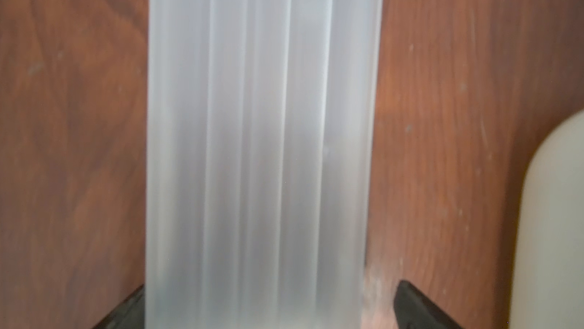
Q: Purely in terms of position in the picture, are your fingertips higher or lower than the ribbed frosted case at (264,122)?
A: The fingertips are lower in the picture.
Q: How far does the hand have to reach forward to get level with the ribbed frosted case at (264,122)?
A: About 1.0 inches, forward only.
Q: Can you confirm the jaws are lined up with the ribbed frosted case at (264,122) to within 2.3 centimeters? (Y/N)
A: N
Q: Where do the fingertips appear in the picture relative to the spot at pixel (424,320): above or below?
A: In the picture, the fingertips are above the spot at pixel (424,320).
